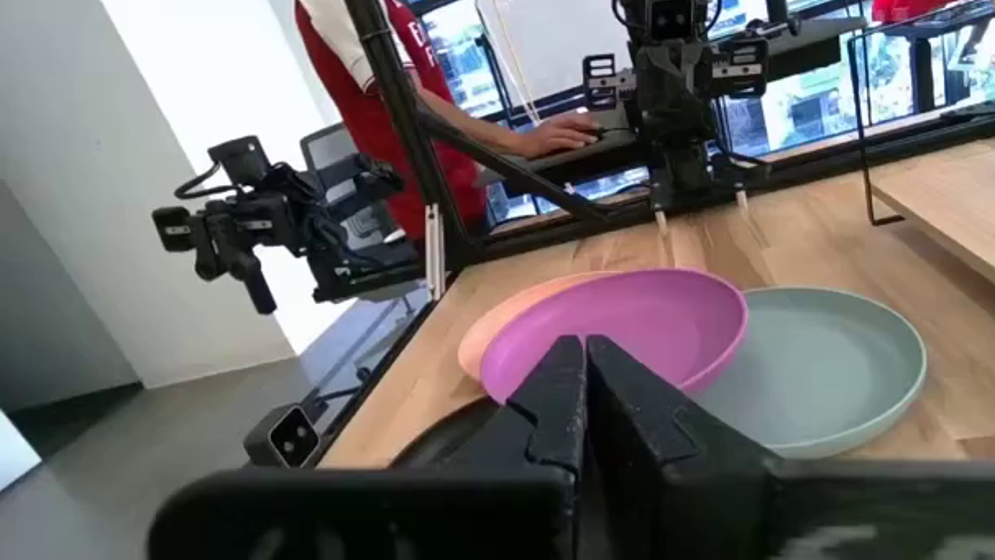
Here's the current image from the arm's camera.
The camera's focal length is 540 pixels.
Q1. Which way should you move, and how far in each direction, so you point directly at the blue-green plate at (821,381), in cm? Roughly is fine. Format: JSON Use signs: + is right and up.
A1. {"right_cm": 18, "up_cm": -14}

Q2. The gripper tips — how far from the purple plate at (667,312), in cm? Roughly is fine. Format: JSON
A2. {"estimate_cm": 30}

Q3. Compute the distance along the gripper's forward axis from the finger tips to the blue-green plate at (821,381). (Unit: cm) Roughly is fine. Format: JSON
A3. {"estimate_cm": 20}

